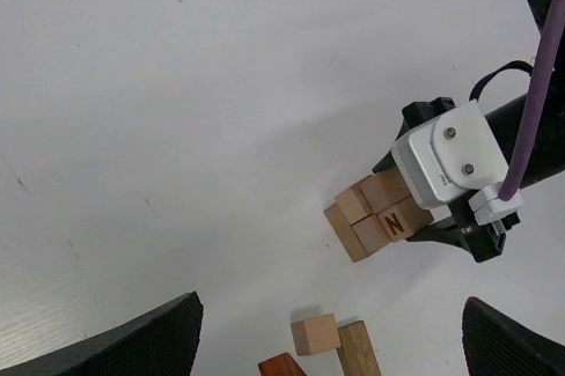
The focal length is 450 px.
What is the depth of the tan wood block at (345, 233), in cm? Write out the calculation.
Real size ≈ 5.9 cm
Opposite edges: (329, 207), (362, 260)
Apparent size = sqrt((362 - 329)^2 + (260 - 207)^2) = 62 px
Depth = focal length * real size / apparent size = 450 * 5.9 / 62 = 42.8 cm
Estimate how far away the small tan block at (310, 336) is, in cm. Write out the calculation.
Real size ≈ 3.8 cm
Opposite edges: (294, 340), (337, 330)
Apparent size = sqrt((337 - 294)^2 + (340 - 330)^2) = 44 px
Depth = focal length * real size / apparent size = 450 * 3.8 / 44 = 38.9 cm
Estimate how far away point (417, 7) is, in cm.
59.4
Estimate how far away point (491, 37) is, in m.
0.662
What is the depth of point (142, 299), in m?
0.347
